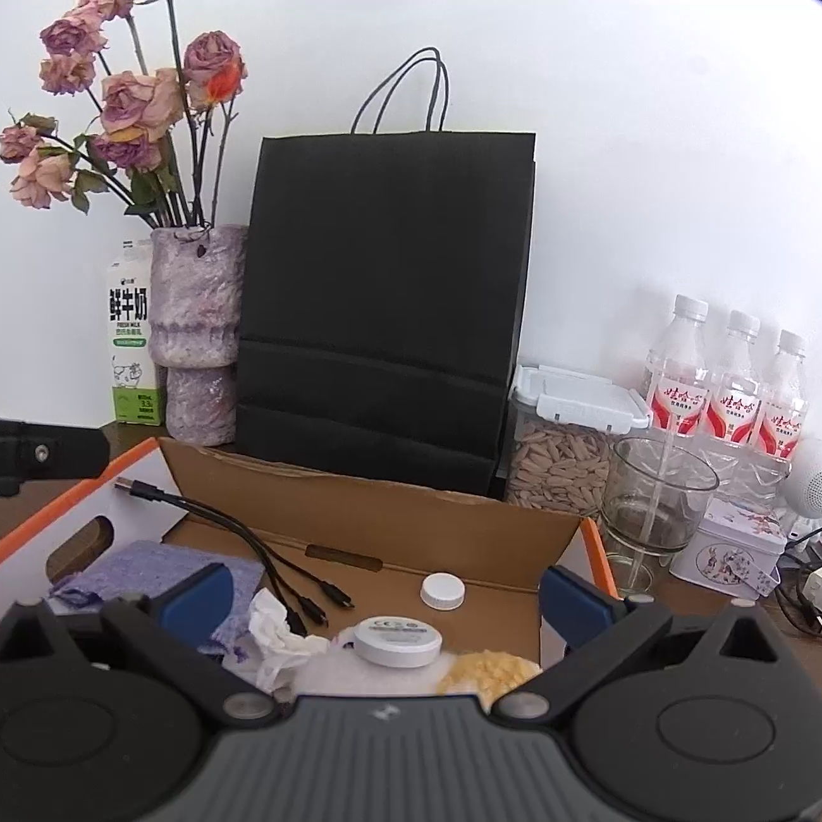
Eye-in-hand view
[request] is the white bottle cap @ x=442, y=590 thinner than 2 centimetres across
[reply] no
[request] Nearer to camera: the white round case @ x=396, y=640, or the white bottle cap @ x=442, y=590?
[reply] the white round case
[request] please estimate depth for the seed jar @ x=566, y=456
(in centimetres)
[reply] 36.8 centimetres
